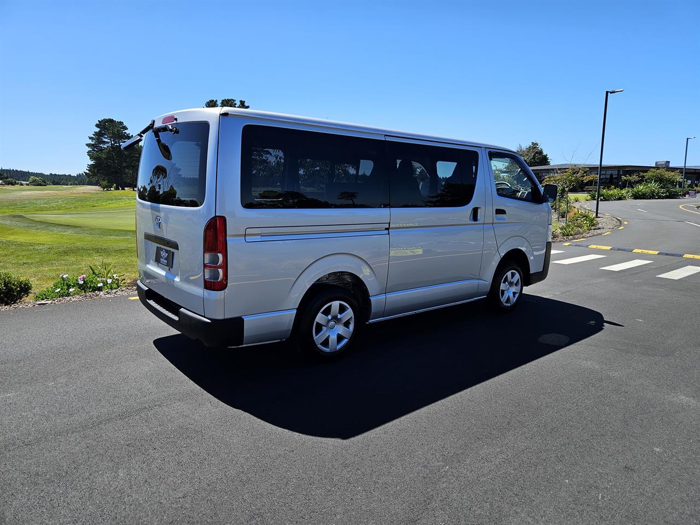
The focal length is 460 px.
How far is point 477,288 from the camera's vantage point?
18.7 ft

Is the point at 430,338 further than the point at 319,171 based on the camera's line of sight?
Yes

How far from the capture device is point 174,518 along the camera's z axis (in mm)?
2371

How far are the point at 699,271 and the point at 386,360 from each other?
8947 millimetres

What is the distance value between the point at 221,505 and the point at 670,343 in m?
5.22

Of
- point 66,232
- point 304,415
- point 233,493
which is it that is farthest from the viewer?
point 66,232

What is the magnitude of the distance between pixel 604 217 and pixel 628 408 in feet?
77.8

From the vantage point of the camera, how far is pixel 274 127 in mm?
3814

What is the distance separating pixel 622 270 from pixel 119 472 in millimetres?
10148

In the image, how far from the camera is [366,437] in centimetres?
317

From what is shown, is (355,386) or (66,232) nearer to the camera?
(355,386)

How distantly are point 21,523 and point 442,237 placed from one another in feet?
13.7

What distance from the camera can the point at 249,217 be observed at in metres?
3.62

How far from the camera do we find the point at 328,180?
413 cm

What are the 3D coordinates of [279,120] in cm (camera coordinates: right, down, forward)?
(-59, -119, 382)

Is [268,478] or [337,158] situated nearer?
[268,478]

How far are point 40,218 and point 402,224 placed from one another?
20.5 meters

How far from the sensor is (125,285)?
7566 mm

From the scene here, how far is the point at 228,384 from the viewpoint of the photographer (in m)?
3.96

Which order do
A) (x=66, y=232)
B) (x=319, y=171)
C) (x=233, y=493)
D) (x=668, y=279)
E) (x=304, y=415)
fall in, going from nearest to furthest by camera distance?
(x=233, y=493) < (x=304, y=415) < (x=319, y=171) < (x=668, y=279) < (x=66, y=232)

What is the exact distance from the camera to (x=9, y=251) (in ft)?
39.1

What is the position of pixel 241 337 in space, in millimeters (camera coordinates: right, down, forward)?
(-878, 604, 3707)

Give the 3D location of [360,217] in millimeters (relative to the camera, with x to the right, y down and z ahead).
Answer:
(101, -427, 4332)
